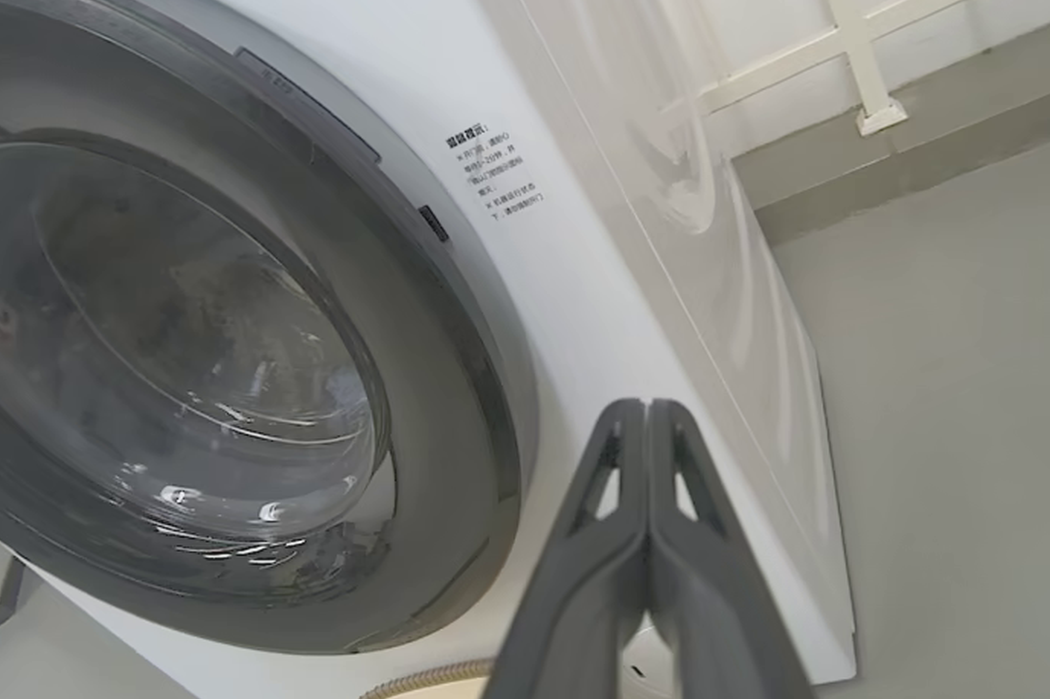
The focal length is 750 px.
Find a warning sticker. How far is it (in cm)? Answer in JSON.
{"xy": [483, 150], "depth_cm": 35.0}
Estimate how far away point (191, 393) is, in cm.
54.4
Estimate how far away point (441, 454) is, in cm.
39.4
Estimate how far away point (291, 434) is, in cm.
53.0
